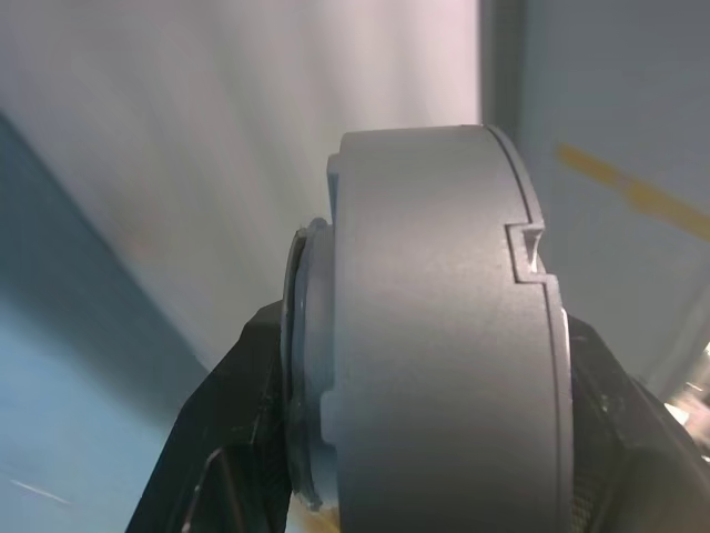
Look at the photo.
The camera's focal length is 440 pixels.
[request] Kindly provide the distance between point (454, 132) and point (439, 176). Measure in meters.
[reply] Around 0.015 meters
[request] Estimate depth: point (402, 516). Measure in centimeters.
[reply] Around 5.7 centimeters
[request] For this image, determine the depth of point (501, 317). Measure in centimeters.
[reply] Around 6.1 centimeters
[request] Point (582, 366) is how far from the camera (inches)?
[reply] Around 2.6 inches
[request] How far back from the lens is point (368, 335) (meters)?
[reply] Around 0.060 meters
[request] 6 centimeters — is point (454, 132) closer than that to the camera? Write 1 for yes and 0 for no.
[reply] 0
